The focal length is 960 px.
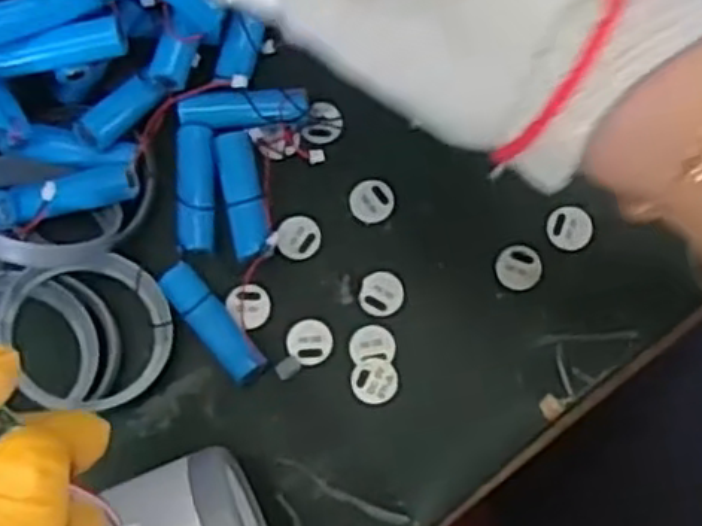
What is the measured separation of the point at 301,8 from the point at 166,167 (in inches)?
4.32

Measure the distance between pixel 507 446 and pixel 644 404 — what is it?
12.7cm

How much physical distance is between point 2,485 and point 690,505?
31.4 cm

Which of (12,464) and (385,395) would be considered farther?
(385,395)

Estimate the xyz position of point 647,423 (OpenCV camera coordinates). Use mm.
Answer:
(138, 75, 436)

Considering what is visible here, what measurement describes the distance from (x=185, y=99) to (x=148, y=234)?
0.053m

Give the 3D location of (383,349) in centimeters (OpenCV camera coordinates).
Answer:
(1.2, 3.2, 34.9)

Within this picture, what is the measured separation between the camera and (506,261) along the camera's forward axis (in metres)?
0.354

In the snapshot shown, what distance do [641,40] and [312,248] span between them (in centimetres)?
16.0

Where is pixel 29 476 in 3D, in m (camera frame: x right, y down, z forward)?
(-0.074, 0.049, 0.221)

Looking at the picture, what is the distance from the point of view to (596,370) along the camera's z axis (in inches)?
13.51

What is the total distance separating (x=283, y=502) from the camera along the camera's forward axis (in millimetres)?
340

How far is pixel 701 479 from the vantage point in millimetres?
423

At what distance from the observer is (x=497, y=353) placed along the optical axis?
346mm

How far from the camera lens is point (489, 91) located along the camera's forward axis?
0.247 meters

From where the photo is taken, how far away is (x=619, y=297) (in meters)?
0.347

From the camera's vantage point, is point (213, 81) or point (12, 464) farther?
point (213, 81)

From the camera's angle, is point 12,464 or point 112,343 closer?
point 12,464

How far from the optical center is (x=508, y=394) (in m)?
0.342

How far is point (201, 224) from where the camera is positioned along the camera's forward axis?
1.164 feet

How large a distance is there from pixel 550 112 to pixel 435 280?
12.6cm
